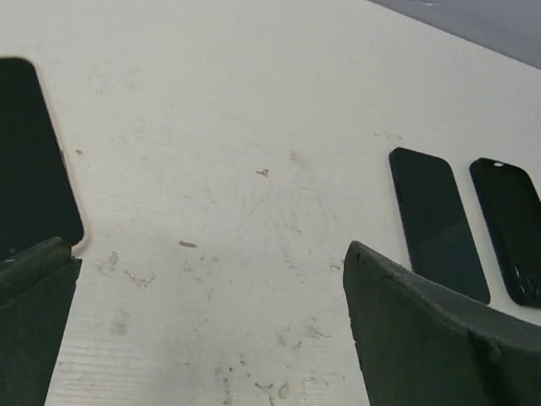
Q1. So how far away from us is point x=271, y=183 in this picture?
A) 36.1 cm B) 62.7 cm
A1. A

Q2. Which has more distance from the camera: point x=139, y=110 or point x=70, y=362?
A) point x=70, y=362 B) point x=139, y=110
A2. B

Q3. Range to point x=2, y=336?
A) 9.6 cm B) 6.2 cm
A3. A

Q4. Kindly provide the distance between point x=271, y=183 and point x=207, y=405.
A) 17.0 cm B) 30.9 cm
A4. A

Q5. Find the depth of point x=40, y=260.
A) 11.6 cm B) 6.5 cm
A5. A

Q6. Does point x=207, y=405 appear closer to the camera than point x=241, y=43 in this picture?
A) Yes B) No
A6. A

Q7. Taking depth into account, what's the distance between point x=70, y=362 and point x=40, y=260?
A) 15.3 cm B) 6.9 cm C) 22.7 cm D) 10.3 cm
A7. A

